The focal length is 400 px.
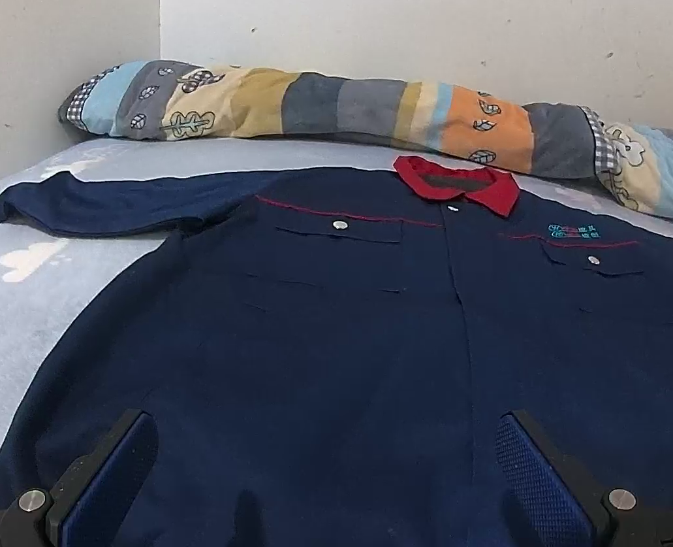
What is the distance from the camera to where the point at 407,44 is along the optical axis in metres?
1.06

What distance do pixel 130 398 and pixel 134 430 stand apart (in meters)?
0.11

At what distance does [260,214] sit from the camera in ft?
1.31

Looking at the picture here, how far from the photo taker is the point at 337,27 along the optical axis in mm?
1072

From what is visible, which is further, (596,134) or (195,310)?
(596,134)

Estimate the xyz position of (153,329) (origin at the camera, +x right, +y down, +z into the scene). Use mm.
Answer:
(-118, 35, 238)

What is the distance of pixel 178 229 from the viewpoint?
1.159ft

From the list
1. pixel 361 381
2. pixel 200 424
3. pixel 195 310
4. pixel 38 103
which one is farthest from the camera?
pixel 38 103

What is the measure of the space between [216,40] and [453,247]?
1203mm

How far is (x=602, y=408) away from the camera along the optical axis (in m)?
0.19

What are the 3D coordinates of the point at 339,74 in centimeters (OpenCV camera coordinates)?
(1.1, -62.5, 115.3)

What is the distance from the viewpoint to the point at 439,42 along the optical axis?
1045 millimetres

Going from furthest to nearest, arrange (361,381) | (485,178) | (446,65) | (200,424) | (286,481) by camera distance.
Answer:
1. (446,65)
2. (485,178)
3. (361,381)
4. (200,424)
5. (286,481)

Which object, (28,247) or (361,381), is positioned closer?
(361,381)

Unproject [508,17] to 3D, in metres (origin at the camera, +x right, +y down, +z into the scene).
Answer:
(0.521, -0.780, 0.954)

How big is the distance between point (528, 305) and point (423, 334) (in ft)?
0.33

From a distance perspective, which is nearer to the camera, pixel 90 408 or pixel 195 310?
pixel 90 408

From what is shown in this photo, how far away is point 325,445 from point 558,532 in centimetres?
12.5

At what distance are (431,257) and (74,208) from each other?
44.4cm

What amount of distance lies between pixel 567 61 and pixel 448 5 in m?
0.41

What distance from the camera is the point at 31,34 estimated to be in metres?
0.62

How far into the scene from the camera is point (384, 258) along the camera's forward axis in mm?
341

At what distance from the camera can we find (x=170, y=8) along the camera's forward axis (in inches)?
42.95
